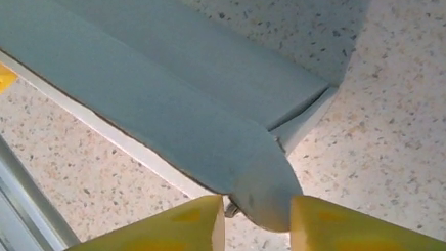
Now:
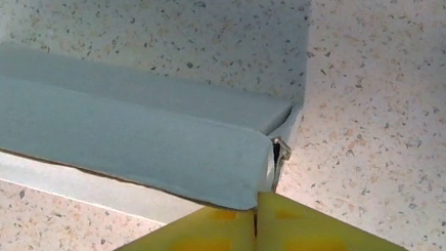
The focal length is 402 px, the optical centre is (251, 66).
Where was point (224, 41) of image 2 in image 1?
[258, 0]
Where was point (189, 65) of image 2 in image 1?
[221, 15]
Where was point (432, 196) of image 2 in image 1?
[416, 198]
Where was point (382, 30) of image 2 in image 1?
[414, 26]
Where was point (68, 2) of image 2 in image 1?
out of view
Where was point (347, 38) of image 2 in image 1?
[377, 26]
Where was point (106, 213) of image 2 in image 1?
hidden
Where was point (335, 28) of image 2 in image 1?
[367, 13]
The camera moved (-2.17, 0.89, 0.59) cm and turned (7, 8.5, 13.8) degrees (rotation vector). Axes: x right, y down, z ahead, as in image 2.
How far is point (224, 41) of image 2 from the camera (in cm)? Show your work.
In image 1: (258, 0)
Lens distortion: small
Without the rotation = (258, 0) rotated by (-7, -8.5, -13.8) degrees = (189, 56)
Disparity in x = 189 - 224 = -35 px
Pixels from centre = 189 - 251 = -62 px
Depth = (focal length * move right - pixels from centre * move ahead) / disparity = (402 * (-2.17) - (-62) * 0.59) / (-35) = (-872.34 - (-36.58)) / (-35) = -835.76 / (-35) = 23.9 cm
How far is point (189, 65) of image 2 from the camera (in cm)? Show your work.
In image 1: (221, 15)
Lens distortion: small
Without the rotation = (221, 15) rotated by (-7, -8.5, -13.8) degrees = (155, 79)
Disparity in x = 155 - 189 = -34 px
Pixels from centre = 155 - 251 = -96 px
Depth = (focal length * move right - pixels from centre * move ahead) / disparity = (402 * (-2.17) - (-96) * 0.59) / (-34) = (-872.34 - (-56.64)) / (-34) = -815.7 / (-34) = 24.0 cm
